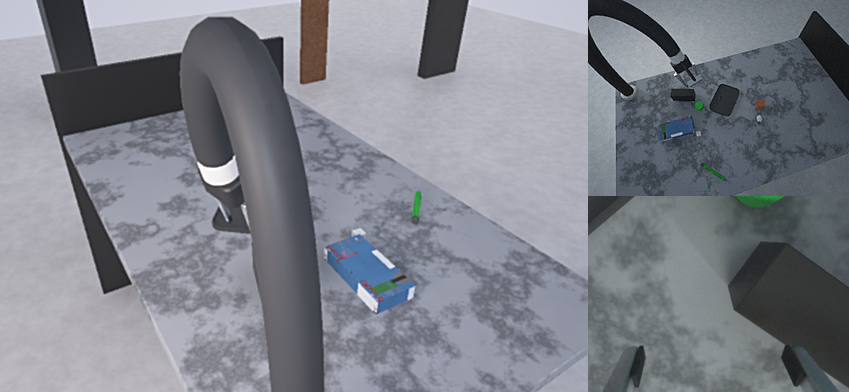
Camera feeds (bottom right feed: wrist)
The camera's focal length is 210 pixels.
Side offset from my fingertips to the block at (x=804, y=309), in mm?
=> Right: 51 millimeters
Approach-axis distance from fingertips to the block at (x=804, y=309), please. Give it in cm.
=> 2.4 centimeters
